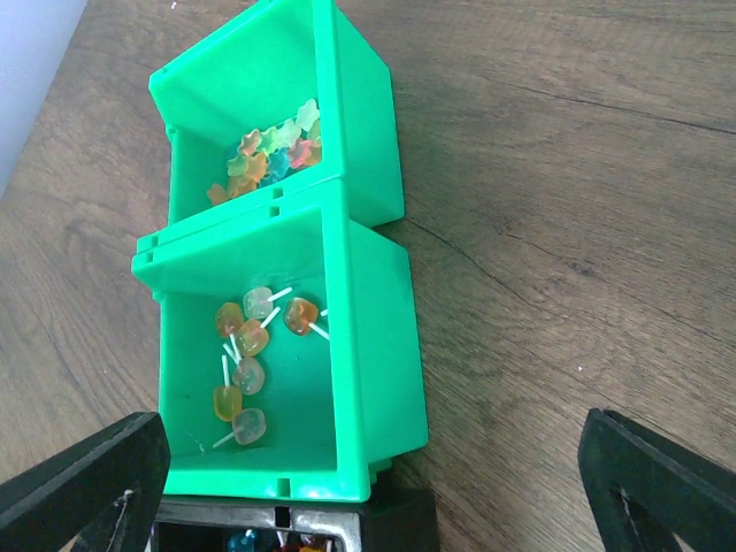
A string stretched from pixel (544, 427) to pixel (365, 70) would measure 0.20 metres.
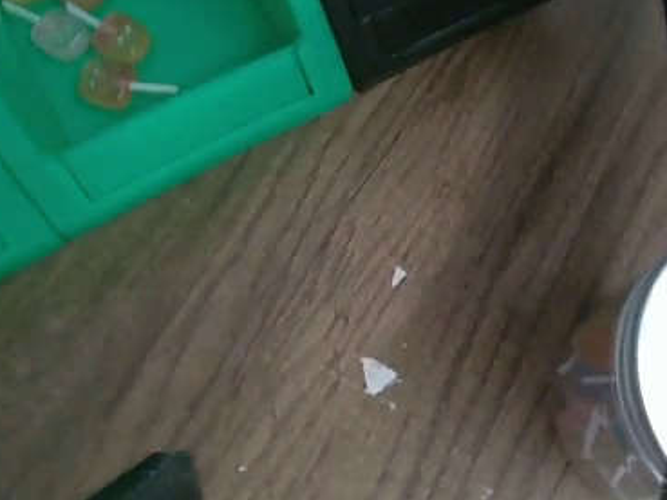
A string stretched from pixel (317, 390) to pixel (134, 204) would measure 0.10 metres.
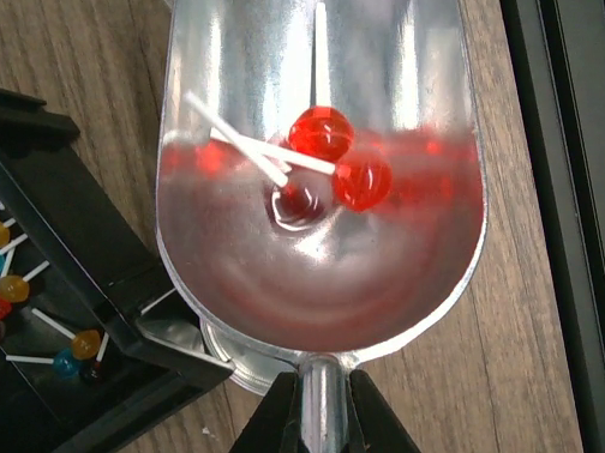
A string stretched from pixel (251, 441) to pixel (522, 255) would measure 0.21 metres.
